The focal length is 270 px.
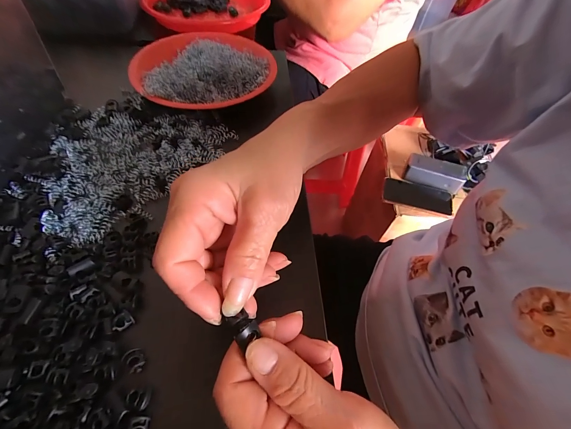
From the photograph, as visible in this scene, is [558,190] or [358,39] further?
[358,39]

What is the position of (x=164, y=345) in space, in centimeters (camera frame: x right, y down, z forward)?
(-9.5, 10.2, 21.1)

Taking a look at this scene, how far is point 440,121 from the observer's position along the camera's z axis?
0.29 metres

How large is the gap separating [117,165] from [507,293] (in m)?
0.37

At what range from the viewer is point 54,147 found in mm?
295

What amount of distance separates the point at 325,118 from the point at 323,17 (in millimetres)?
528

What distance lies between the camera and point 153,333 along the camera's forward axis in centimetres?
21.3

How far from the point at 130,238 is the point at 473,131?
0.35 meters

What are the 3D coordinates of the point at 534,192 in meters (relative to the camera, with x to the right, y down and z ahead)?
(0.175, -0.015, 0.189)

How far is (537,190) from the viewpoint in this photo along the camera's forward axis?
0.19m

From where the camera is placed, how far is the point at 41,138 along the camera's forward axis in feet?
1.01

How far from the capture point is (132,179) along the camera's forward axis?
0.28 m

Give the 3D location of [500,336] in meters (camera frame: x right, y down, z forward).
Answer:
(0.152, 0.086, 0.190)

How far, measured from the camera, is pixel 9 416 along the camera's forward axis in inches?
6.58

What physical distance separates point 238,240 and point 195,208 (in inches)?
1.15

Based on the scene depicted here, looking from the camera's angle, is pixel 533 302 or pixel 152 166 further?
pixel 152 166

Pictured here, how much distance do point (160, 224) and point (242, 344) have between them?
166 millimetres

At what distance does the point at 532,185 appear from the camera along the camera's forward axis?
191 millimetres

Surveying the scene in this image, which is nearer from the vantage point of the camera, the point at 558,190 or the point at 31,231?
the point at 558,190

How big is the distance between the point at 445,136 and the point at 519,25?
0.12 metres

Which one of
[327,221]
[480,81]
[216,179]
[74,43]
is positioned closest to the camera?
[216,179]

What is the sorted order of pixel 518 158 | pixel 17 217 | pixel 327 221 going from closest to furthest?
pixel 518 158
pixel 17 217
pixel 327 221

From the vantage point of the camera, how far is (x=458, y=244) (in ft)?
0.81
